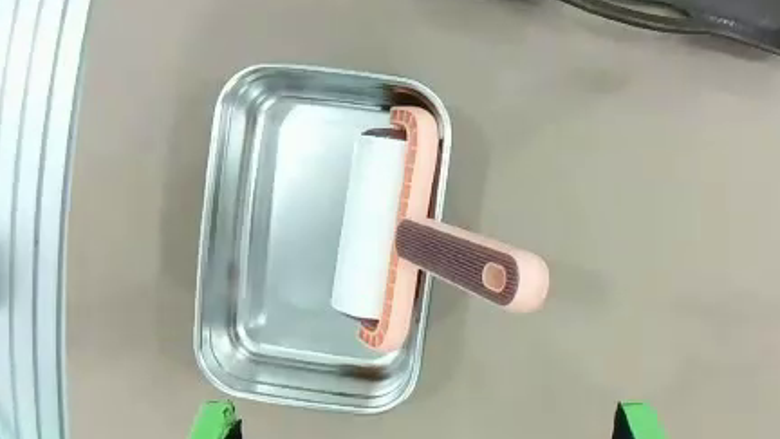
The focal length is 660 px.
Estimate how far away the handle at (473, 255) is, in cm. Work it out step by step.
Real size ≈ 2.3 cm
Endpoints: (462, 288), (480, 235)
Size in the image = √((480 − 462)² + (288 − 235)²) = 56 px
Distance from the camera = focal length × real size ÷ size in the image = 660 × 2.3 ÷ 56 = 27.1 cm
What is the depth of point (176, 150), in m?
0.388
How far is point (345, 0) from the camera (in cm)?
38.0
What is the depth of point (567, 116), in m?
0.393
